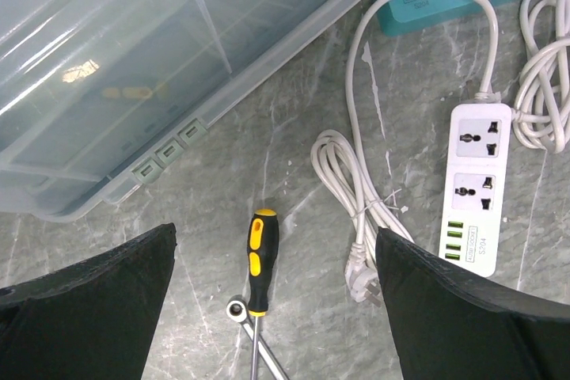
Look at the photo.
If a loop walks image rows from top to bottom, which of the screwdriver at x=263, y=233 or the white power strip at x=479, y=120 does it hit last?

The screwdriver.

To bring the screwdriver at x=263, y=233 into the middle of the view after focusing on the white power strip at x=479, y=120, should I tell the operator to pan right or left?

Left.

If the arm adds an item to the right end of the row formed by the white power strip at x=479, y=120 and the screwdriver at x=263, y=233, which one does it go next to, the screwdriver at x=263, y=233 or the white power strip at x=479, y=120?

The white power strip.

